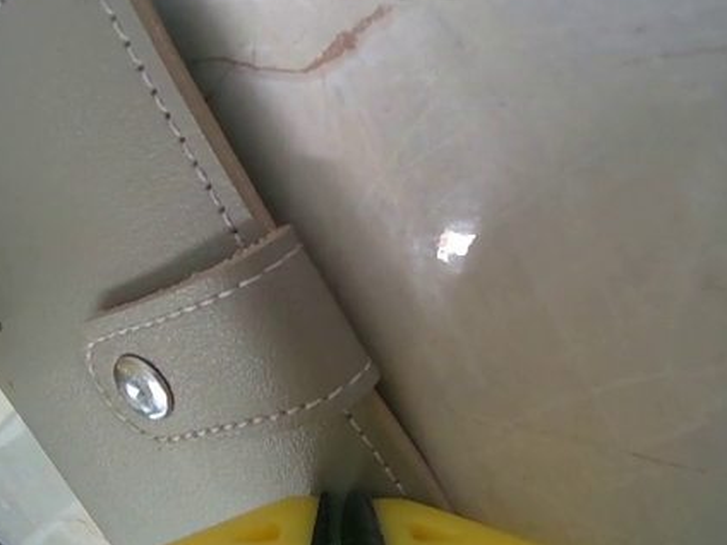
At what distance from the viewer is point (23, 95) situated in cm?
8.2

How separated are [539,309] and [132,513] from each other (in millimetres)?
84

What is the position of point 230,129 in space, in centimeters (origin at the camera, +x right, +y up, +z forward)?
(-1.6, 1.8, 8.2)

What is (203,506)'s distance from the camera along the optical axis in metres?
0.101

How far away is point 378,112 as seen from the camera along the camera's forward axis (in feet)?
0.222

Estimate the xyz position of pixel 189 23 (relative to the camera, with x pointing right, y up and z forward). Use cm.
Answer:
(-2.0, 2.9, 7.8)

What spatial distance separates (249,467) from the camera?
3.58 inches

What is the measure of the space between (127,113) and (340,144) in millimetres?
25

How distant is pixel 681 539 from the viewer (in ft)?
0.228

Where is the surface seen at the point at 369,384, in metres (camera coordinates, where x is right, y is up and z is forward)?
(0.001, -0.013, 0.080)

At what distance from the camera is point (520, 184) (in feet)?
0.203

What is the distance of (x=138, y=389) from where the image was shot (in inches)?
3.54

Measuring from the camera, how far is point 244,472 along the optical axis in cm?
9.2

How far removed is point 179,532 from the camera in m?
0.109

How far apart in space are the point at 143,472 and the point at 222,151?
0.059m

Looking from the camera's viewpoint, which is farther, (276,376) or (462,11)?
(276,376)

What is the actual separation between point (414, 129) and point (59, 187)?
0.049 m

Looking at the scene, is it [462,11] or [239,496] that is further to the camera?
[239,496]

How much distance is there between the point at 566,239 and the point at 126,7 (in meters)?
0.051

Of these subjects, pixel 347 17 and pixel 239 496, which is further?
pixel 239 496

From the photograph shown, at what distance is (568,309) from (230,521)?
4.6 cm
